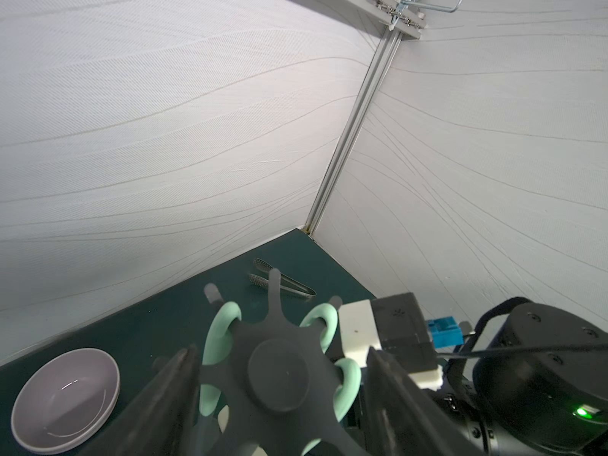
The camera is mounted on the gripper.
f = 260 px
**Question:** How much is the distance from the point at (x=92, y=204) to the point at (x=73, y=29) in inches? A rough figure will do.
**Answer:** 8 inches

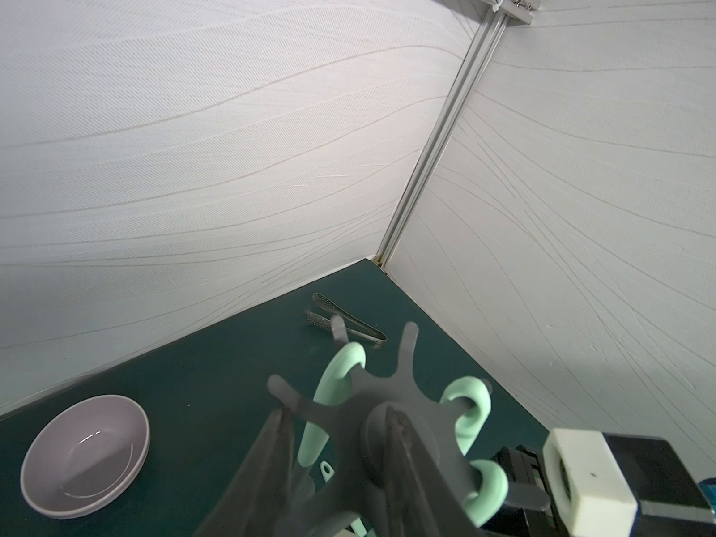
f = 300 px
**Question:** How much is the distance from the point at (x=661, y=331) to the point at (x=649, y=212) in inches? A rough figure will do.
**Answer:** 7 inches

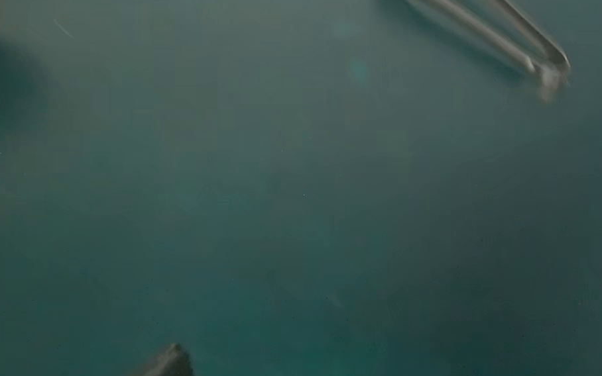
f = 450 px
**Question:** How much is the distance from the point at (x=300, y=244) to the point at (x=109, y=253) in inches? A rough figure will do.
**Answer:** 4 inches

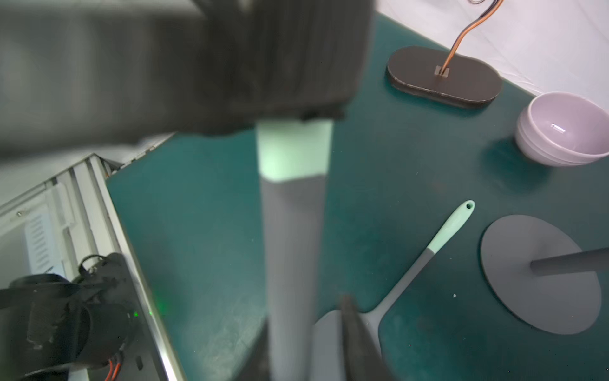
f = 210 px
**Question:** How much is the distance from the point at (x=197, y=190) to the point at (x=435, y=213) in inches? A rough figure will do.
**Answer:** 16 inches

